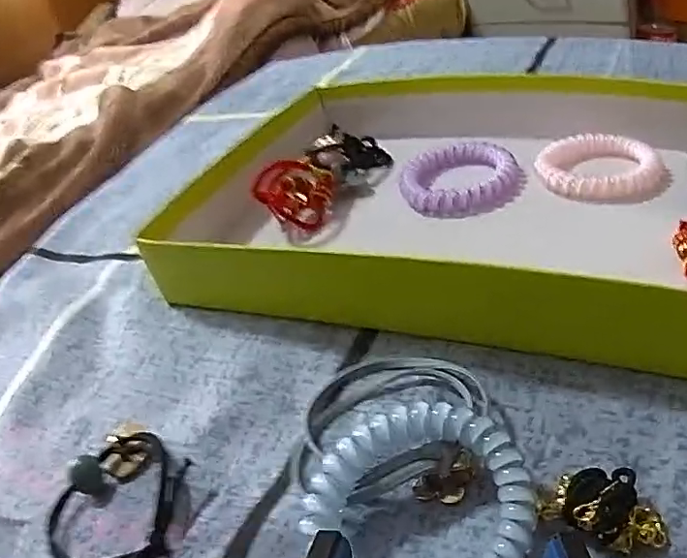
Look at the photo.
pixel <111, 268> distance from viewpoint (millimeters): 292
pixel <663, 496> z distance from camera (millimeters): 121
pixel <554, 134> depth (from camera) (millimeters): 271
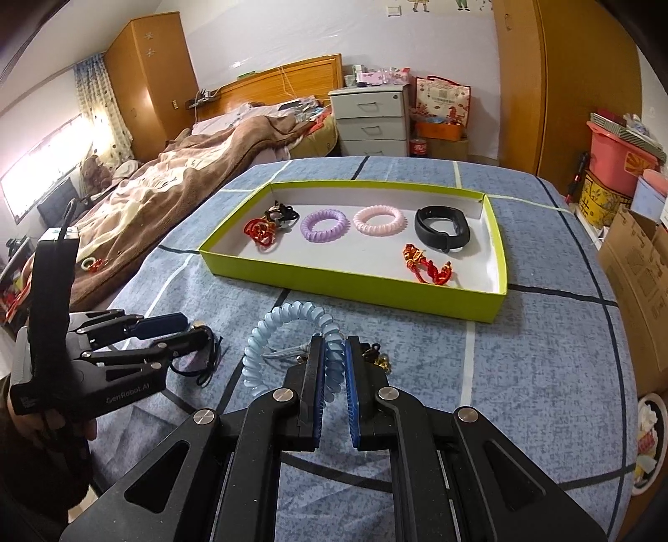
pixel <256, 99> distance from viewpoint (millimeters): 1596
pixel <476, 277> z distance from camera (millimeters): 198
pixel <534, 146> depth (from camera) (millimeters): 692
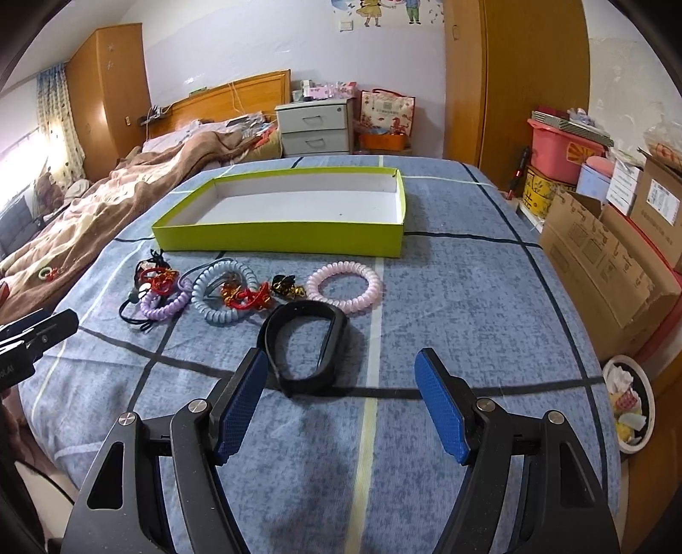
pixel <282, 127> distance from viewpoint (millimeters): 1248
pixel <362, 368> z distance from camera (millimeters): 148
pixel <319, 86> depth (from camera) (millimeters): 1415
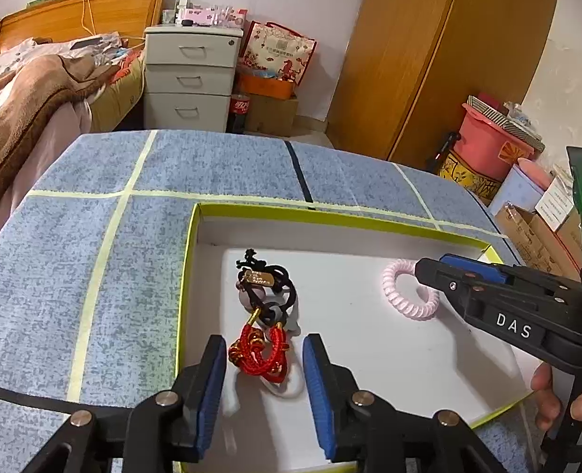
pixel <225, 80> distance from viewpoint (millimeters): 1096
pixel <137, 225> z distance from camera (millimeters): 186
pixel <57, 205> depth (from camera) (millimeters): 179
